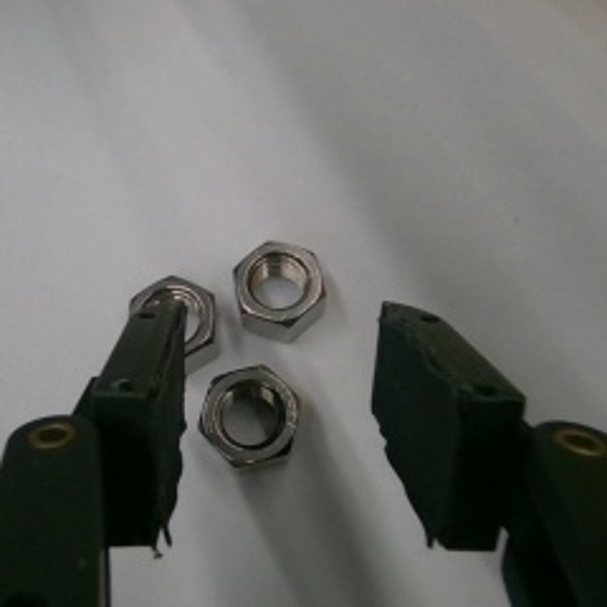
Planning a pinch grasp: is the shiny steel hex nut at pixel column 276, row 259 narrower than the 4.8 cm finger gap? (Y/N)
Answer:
Y.
